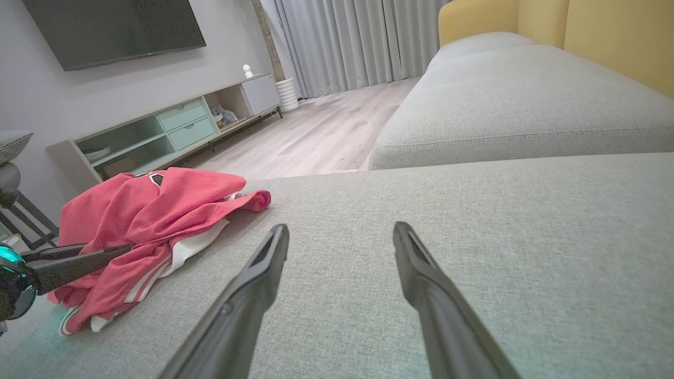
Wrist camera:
Between point (428, 25) and point (374, 365), the lens is nearest to point (374, 365).
The distance between the lens and point (458, 19) is 2.201 metres.
Comparing how far point (443, 212) and point (582, 346) are from the camera, the nearer is point (582, 346).
Point (565, 25) sits deeper in the scene than point (544, 251), by 0.870 metres.
Point (443, 212) lies at a distance from point (458, 19) of about 2.749 metres.
